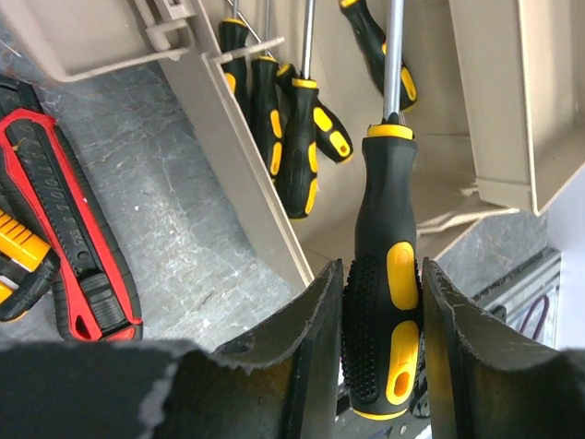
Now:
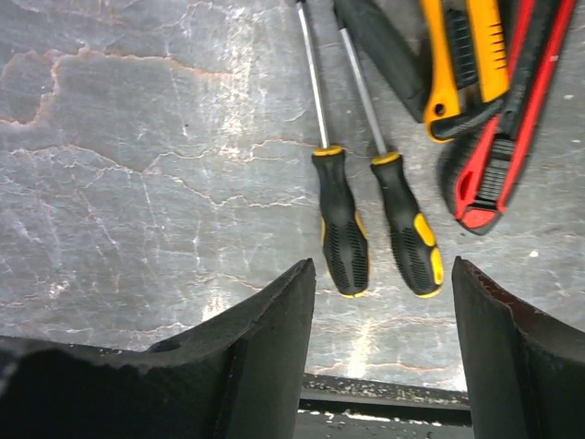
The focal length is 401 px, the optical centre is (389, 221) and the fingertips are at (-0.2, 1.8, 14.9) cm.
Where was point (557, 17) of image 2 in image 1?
[62, 171]
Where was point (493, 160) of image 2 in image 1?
[91, 298]
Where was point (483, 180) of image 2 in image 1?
[95, 315]
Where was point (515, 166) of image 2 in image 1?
[120, 286]
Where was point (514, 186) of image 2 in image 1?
[134, 299]
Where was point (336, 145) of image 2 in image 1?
out of view
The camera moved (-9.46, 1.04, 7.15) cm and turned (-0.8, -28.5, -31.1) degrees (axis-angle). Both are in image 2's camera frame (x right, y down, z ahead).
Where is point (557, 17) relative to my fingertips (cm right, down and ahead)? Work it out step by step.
Match in image 1: (62, 171)
Lens distortion: small
Corrected for the turn = (62, 171) rotated by (0.8, 28.5, 31.1) degrees = (361, 92)
Disparity in x = 361 − 557 = -196 px
Pixels from centre = 361 − 389 = -28 px
Depth = (focal length × move right − pixels from centre × move ahead) / disparity = (401 × (-9.46) − (-28) × 7.15) / (-196) = (-3793.46 − (-200.2)) / (-196) = -3593.26 / (-196) = 18.3 cm
Right of the camera ≈ 7.8 cm
Down from the camera ≈ -9.4 cm
From the fingertips = (right, down, depth) − fingertips = (7.8, -9.4, 18.3) − (-0.2, 1.8, 14.9) = (8.0, -11.2, 3.4) cm
Between the fingers? no
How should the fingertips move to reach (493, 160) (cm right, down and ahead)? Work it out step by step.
Match in image 1: (91, 298)
Lens distortion: small
Corrected for the turn = (91, 298) rotated by (0.8, 28.5, 31.1) degrees = (328, 192)
Disparity in x = 328 − 493 = -165 px
Pixels from centre = 328 − 389 = -61 px
Depth = (focal length × move right − pixels from centre × move ahead) / disparity = (401 × (-9.46) − (-61) × 7.15) / (-165) = (-3793.46 − (-436.15)) / (-165) = -3357.31 / (-165) = 20.3 cm
Right of the camera = (x − centre x) × depth / focal length = (493 − 389) × 20.3 / 401 = 5.3 cm
Down from the camera = (y − centre y) × depth / focal length = (160 − 221) × 20.3 / 401 = -3.1 cm
From the fingertips = (right, down, depth) − fingertips = (5.3, -3.1, 20.3) − (-0.2, 1.8, 14.9) = (5.5, -4.9, 5.4) cm
Between the fingers? no
